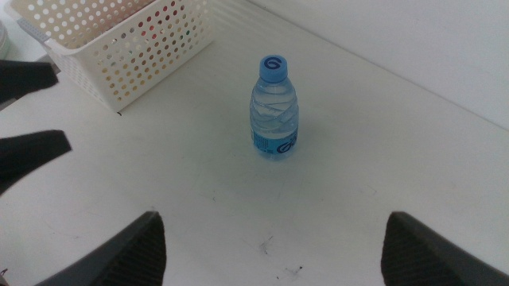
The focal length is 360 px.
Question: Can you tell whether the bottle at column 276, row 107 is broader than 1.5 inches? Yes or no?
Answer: yes

